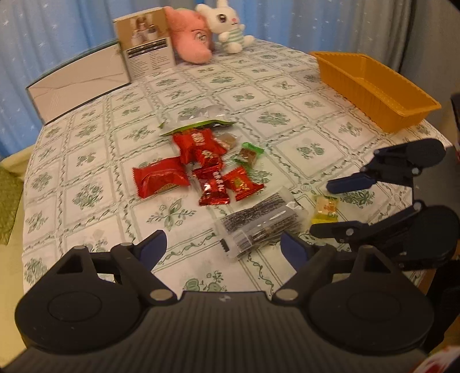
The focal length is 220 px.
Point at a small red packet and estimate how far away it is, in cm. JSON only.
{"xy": [162, 175], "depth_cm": 23.1}
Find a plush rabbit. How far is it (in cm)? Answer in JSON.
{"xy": [222, 19], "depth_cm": 47.3}
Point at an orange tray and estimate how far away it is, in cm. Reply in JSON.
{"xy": [384, 95], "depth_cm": 39.2}
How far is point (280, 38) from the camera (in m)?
0.811
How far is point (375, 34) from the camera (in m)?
0.743
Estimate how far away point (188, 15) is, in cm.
46.9
